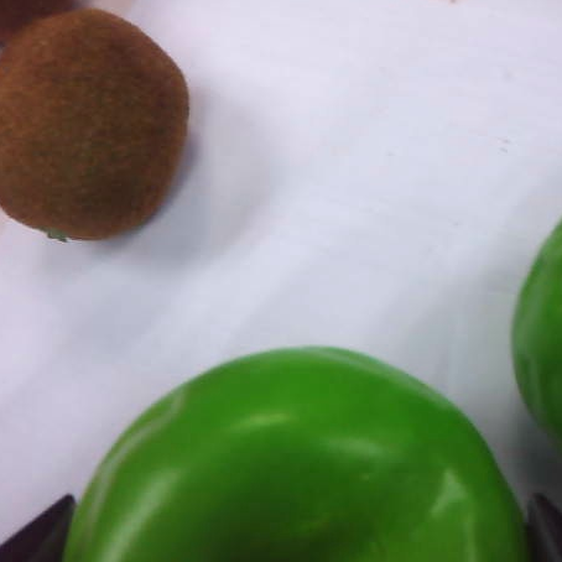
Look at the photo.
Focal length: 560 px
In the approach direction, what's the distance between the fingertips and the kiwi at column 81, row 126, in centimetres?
9
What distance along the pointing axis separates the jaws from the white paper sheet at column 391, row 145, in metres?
0.13
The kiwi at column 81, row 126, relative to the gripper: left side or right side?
left
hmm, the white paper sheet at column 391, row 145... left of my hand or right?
right
